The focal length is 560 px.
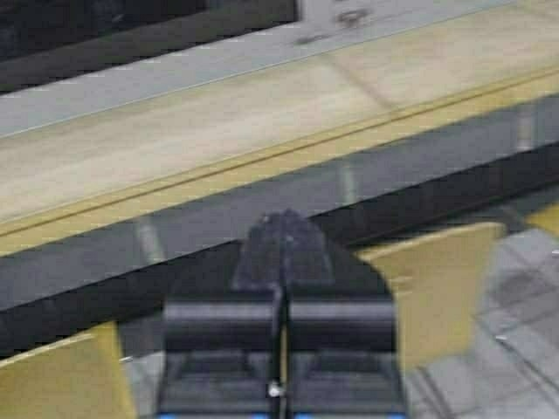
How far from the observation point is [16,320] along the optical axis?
70.34 inches

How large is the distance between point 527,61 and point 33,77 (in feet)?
4.79

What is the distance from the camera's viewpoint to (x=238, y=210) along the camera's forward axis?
1.88m

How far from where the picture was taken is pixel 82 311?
1839 millimetres

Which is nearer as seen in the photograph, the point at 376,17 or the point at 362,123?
the point at 362,123

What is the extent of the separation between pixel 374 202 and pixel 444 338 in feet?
3.27

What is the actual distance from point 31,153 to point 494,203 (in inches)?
59.90

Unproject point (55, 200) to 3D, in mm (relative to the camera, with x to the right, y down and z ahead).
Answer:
(-580, 12, 1312)

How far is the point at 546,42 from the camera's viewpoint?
62.79 inches

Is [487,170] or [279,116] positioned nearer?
[279,116]

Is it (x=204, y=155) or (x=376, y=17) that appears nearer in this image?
(x=204, y=155)

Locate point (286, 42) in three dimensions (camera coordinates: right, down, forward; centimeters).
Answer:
(-6.1, -51.9, 191.4)

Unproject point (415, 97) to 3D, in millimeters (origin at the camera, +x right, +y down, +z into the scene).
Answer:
(284, -252, 1453)

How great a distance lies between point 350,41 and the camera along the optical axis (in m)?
1.93

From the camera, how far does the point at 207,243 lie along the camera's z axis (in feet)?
6.04

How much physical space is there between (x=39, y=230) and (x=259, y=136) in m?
0.56

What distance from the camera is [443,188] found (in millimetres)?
2058

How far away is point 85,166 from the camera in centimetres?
143.2

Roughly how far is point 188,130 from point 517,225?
3.965 ft

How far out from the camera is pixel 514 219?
2.03 meters

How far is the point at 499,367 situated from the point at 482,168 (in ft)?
2.63
